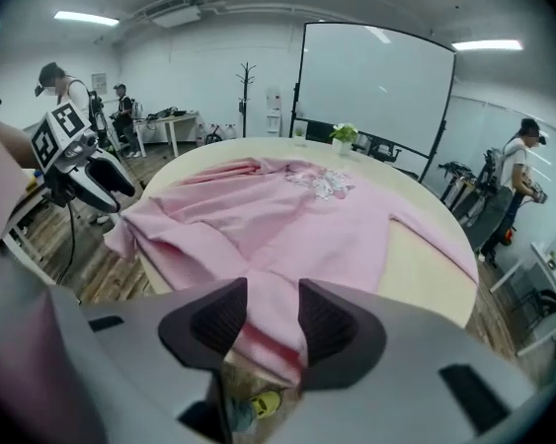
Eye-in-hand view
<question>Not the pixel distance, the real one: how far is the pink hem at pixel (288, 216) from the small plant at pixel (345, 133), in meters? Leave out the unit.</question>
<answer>0.583</answer>
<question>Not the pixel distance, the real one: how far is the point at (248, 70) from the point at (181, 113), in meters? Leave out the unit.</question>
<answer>1.560</answer>
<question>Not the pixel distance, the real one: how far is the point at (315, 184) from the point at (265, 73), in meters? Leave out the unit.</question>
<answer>3.214</answer>
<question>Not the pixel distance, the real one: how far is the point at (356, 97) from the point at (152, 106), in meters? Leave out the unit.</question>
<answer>4.267</answer>
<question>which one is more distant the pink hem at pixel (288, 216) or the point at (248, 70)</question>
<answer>point at (248, 70)</answer>
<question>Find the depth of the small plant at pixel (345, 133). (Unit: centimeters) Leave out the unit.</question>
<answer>55.5</answer>
